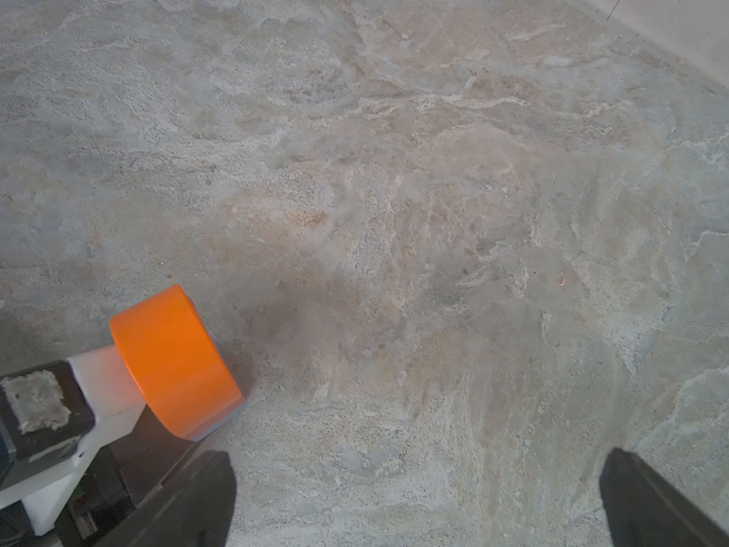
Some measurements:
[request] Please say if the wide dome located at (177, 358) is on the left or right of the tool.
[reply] left
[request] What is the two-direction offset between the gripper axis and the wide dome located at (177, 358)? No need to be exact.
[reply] left: 5 in / down: 2 in
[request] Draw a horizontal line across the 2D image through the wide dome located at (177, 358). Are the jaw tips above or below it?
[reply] below
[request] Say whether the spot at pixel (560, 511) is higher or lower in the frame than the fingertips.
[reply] lower
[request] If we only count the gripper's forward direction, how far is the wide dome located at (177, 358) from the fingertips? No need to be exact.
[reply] ~3 in
